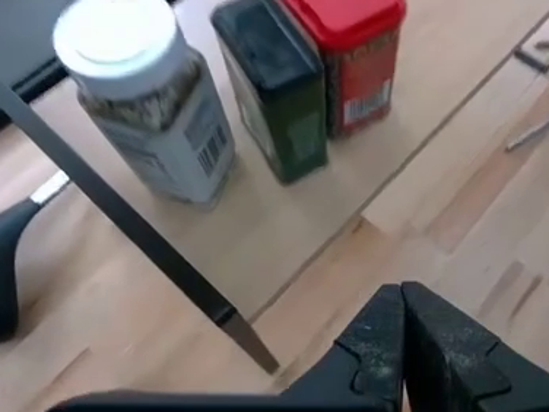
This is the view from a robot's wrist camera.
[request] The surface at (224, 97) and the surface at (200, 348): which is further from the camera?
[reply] The surface at (200, 348).
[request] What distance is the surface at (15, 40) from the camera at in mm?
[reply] Approx. 1704 millimeters.
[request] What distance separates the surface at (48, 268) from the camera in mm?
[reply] Approx. 435 millimeters.
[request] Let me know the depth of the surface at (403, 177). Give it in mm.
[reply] Approx. 426 millimeters.
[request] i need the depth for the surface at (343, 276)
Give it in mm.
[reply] Approx. 394 millimeters.
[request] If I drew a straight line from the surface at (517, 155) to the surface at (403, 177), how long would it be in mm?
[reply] Approx. 113 millimeters.
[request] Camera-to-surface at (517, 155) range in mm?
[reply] Approx. 420 millimeters.
